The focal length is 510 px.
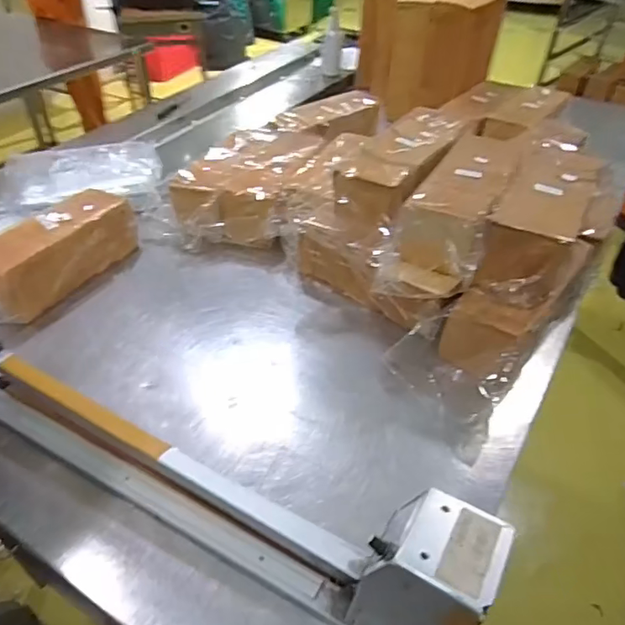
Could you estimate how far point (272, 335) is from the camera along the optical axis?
1012mm

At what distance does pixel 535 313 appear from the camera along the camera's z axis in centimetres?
89.8

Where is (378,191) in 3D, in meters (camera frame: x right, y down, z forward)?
(0.115, -0.215, 0.989)

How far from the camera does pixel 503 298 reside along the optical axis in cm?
88.3

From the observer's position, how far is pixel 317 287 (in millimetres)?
1114

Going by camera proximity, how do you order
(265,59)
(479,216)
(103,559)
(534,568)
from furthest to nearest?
(265,59) → (534,568) → (479,216) → (103,559)

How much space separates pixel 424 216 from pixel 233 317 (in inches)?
16.31

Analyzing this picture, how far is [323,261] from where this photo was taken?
1072 mm

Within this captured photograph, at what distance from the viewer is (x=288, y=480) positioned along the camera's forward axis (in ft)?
2.427

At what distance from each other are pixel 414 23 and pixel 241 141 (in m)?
0.695

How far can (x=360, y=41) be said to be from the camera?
2.037 meters

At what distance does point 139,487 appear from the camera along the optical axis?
69.9 centimetres

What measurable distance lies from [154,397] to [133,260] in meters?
0.424

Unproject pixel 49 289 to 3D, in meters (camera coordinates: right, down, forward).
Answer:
(-0.522, -0.041, 0.977)

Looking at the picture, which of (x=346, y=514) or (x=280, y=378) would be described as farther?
(x=280, y=378)

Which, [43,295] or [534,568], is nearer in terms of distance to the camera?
[43,295]

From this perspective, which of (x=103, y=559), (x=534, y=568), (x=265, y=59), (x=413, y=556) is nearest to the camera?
(x=413, y=556)

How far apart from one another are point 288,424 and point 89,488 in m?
0.330

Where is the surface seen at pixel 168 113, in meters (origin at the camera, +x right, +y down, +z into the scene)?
(-0.490, -0.644, 1.760)

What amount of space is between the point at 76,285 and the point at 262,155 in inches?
22.27

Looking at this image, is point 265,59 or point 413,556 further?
point 265,59

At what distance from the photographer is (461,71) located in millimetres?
1789

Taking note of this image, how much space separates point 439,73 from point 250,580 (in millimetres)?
1642
